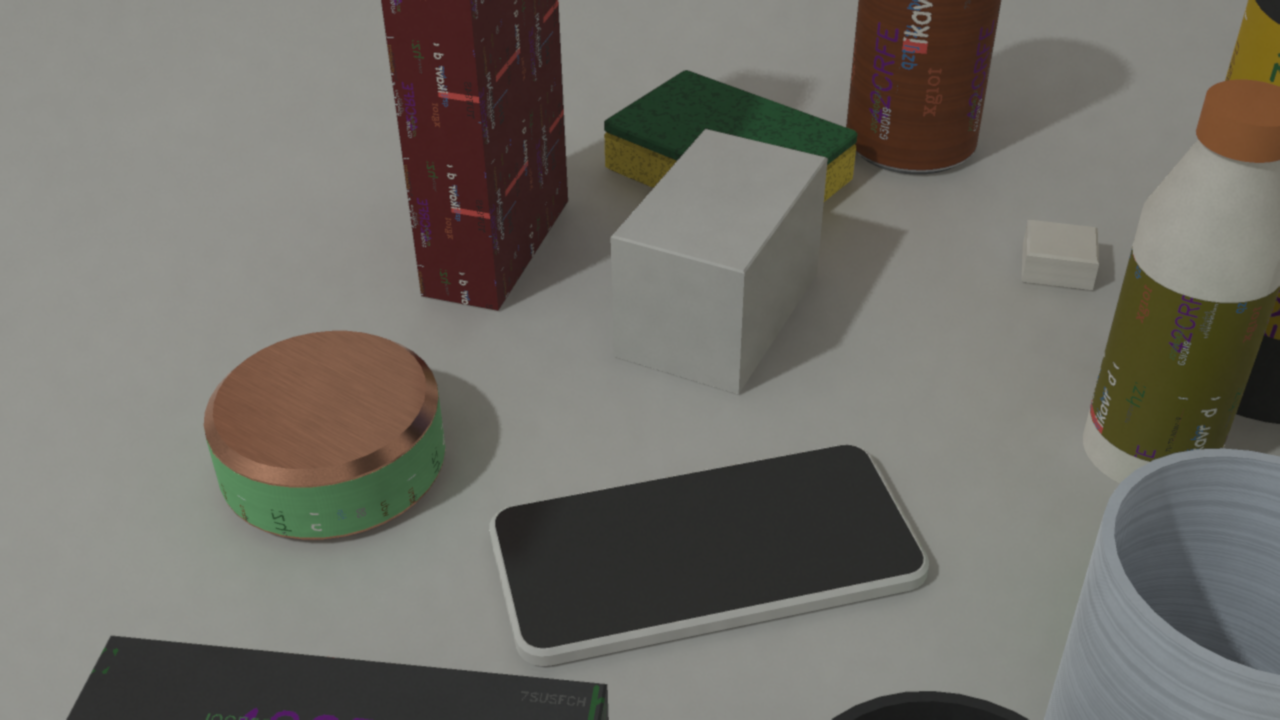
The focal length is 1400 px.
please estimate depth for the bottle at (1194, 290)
46.1cm
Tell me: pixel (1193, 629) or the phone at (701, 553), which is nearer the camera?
Pixel (1193, 629)
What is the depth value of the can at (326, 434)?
49.4cm
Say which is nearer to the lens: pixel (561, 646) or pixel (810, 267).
Pixel (561, 646)
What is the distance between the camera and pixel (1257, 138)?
43.2cm
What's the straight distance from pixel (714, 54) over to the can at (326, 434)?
38.6cm
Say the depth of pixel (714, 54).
78.8cm
